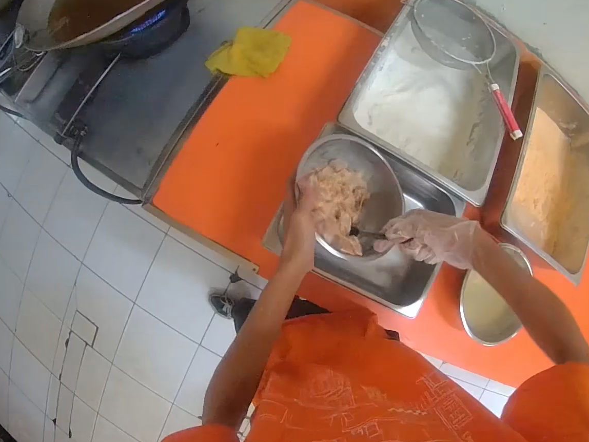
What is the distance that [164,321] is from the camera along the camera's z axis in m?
1.425

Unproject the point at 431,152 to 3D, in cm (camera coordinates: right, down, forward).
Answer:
(31.4, -16.1, 67.0)

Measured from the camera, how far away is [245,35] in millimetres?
677

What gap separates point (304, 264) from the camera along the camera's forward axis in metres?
0.413

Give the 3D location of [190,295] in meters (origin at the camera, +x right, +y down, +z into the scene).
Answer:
(-0.501, 0.349, 1.428)

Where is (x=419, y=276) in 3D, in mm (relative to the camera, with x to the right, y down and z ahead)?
(246, 110, 581)

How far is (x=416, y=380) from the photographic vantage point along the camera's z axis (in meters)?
0.340

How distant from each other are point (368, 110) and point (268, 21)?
0.367m

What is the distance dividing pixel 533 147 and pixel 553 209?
0.617 ft

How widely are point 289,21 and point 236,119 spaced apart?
0.318m

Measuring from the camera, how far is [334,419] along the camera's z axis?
0.294 metres

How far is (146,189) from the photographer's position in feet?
2.120

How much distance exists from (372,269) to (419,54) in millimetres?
591

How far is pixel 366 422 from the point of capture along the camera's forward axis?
0.880 feet

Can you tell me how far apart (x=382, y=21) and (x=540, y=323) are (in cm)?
93.3

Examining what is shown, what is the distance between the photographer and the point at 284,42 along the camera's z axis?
0.677 m

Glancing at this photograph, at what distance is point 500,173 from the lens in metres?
0.645
